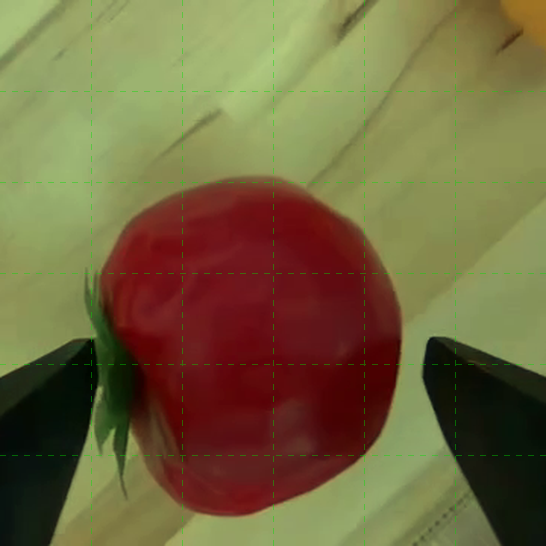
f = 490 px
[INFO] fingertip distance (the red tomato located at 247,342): 1.3 in
